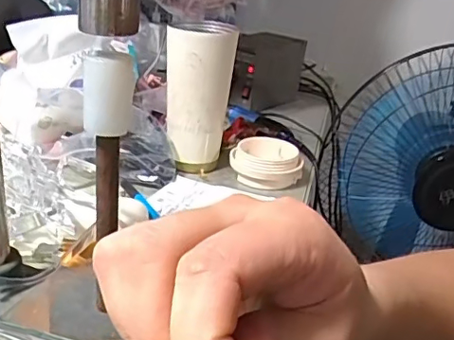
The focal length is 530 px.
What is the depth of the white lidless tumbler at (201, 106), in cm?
64.5
